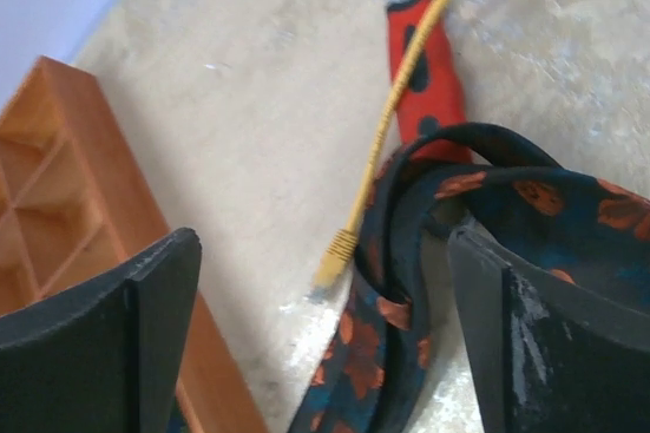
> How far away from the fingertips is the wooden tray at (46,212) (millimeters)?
The distance from the fingertips to the wooden tray at (46,212) is 342 mm.
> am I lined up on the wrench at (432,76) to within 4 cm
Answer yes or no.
No.
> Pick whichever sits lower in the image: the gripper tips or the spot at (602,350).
In the image, the spot at (602,350) appears lower than the gripper tips.
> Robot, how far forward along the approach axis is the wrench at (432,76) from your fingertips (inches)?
The along-axis distance from the fingertips to the wrench at (432,76) works out to 5.0 in.
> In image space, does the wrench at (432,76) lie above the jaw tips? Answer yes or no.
Yes.
